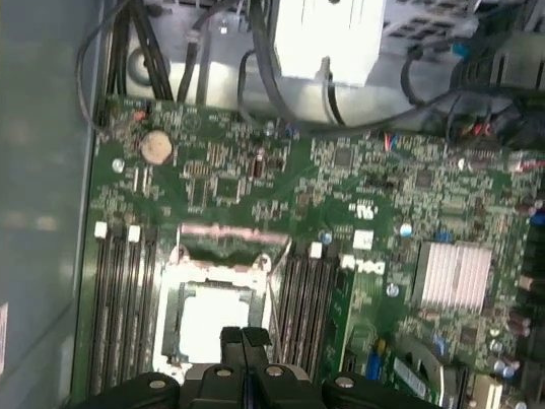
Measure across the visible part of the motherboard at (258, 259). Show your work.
Physical size ≈ 30.5 cm
Edge pixels: (84, 248), (519, 277)
Size in pixels = √((519 - 84)² + (277 - 248)²) = 436 px
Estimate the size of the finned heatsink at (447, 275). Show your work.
Physical size ≈ 4.7 cm
Edge pixels: (417, 271), (486, 281)
Size in pixels = √((486 - 417)² + (281 - 271)²) = 70 px
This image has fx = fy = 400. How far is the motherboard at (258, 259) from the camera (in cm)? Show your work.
Depth = focal length · physical size / size in pixels = 400 · 30.5 / 436 = 28.0 cm
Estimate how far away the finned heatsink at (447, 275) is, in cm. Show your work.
Depth = focal length · physical size / size in pixels = 400 · 4.7 / 70 = 26.9 cm
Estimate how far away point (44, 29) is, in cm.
16.9
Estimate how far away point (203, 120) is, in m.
0.263
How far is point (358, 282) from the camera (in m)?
0.278
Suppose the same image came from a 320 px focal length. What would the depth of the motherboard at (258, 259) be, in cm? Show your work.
Depth = focal length · physical size / size in pixels = 320 · 30.5 / 436 = 22.4 cm
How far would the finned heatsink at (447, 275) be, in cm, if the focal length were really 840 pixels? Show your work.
Depth = focal length · physical size / size in pixels = 840 · 4.7 / 70 = 56.4 cm
